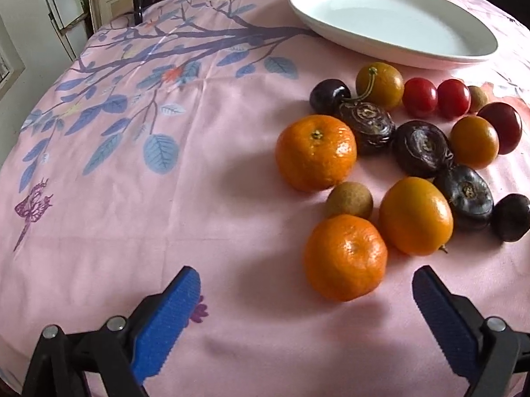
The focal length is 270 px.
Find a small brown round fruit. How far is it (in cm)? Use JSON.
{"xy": [349, 201], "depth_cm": 13.0}
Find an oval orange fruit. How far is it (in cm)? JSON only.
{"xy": [416, 215], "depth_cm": 11.7}
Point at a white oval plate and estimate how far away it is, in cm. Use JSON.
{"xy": [393, 23], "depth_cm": 27.0}
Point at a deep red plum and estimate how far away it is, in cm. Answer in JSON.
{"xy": [503, 126], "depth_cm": 15.1}
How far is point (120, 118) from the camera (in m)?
0.199
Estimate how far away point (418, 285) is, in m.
0.105
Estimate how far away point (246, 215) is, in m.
0.147
